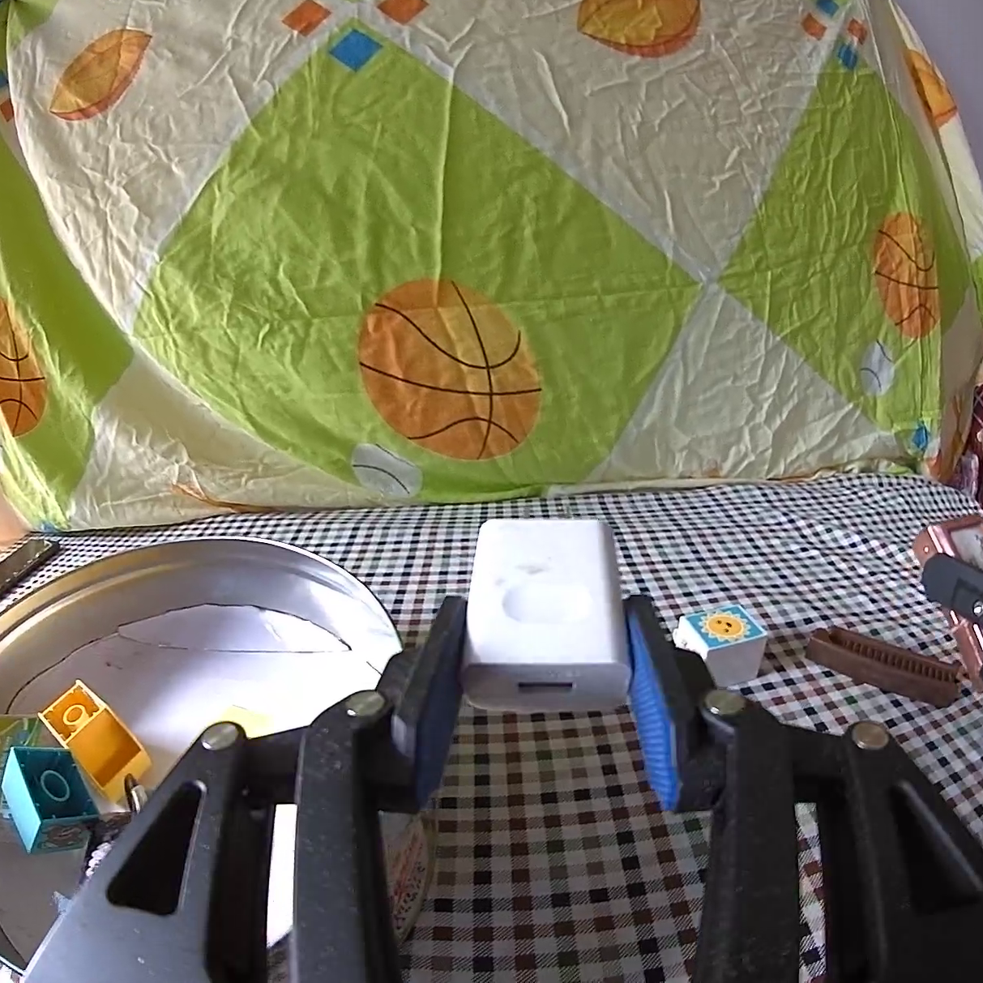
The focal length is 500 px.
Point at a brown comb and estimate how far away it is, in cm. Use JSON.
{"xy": [863, 659], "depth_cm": 22.0}
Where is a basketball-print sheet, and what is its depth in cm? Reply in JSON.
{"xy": [386, 216], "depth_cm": 34.6}
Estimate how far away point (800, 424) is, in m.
0.491
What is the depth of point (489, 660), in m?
0.100
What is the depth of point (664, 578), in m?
0.345
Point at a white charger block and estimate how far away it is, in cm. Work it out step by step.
Location: (548, 626)
Edge pixels: (467, 615), (623, 615)
Apparent size = 623 − 467 = 156 px
True size ≈ 3.5 cm
Distance = focal length × true size ÷ apparent size = 500 × 3.5 ÷ 156 = 11.2 cm
